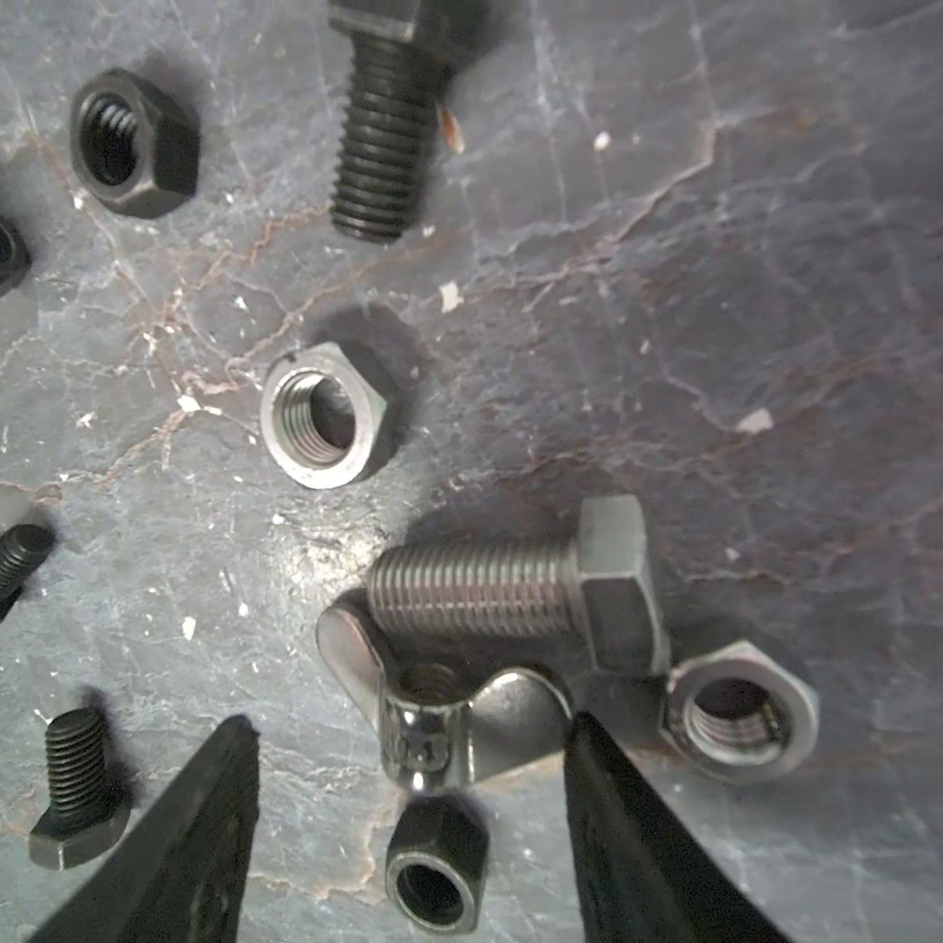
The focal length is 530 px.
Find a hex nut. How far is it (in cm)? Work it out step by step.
Pixel: (436, 849)
Edges: (386, 859), (483, 871)
Size in the image = √((483 − 386)² + (871 − 859)²) = 98 px
Actual size ≈ 2.1 cm
Distance = focal length × actual size / size in the image = 530 × 2.1 / 98 = 11.4 cm
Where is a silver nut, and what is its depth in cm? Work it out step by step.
Pixel: (740, 715)
Edges: (700, 768), (777, 662)
Size in the image = √((777 − 700)² + (768 − 662)²) = 131 px
Actual size ≈ 2.1 cm
Distance = focal length × actual size / size in the image = 530 × 2.1 / 131 = 8.5 cm
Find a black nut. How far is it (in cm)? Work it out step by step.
Pixel: (133, 132)
Edges: (88, 190), (175, 104)
Size in the image = √((175 − 88)² + (190 − 104)²) = 122 px
Actual size ≈ 2.2 cm
Distance = focal length × actual size / size in the image = 530 × 2.2 / 122 = 9.6 cm
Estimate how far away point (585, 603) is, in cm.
7.5
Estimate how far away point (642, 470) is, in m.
0.090
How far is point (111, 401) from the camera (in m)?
0.127
